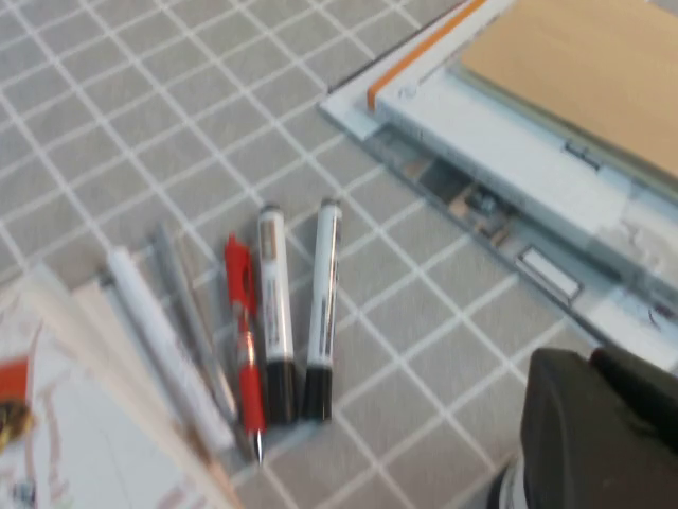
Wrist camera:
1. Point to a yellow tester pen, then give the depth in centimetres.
no yellow tester pen in view
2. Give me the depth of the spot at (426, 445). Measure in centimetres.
34.3 cm
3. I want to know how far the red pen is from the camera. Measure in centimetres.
36.5 cm
